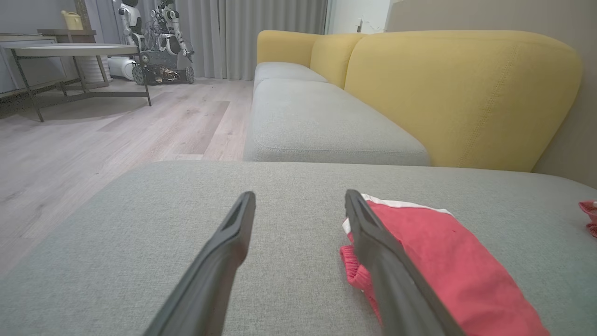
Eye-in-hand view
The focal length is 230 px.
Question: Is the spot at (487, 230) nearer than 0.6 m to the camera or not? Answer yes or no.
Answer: yes

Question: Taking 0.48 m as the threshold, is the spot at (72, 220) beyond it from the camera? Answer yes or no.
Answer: no

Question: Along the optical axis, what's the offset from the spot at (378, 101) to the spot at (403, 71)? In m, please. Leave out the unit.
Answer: -0.189

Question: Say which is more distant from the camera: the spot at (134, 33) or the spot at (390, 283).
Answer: spot at (134, 33)

